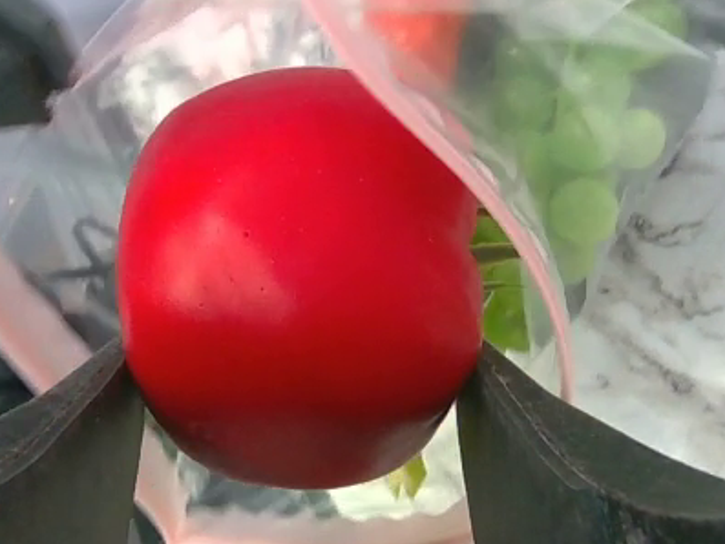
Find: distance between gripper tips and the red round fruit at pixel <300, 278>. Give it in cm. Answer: 4.3 cm
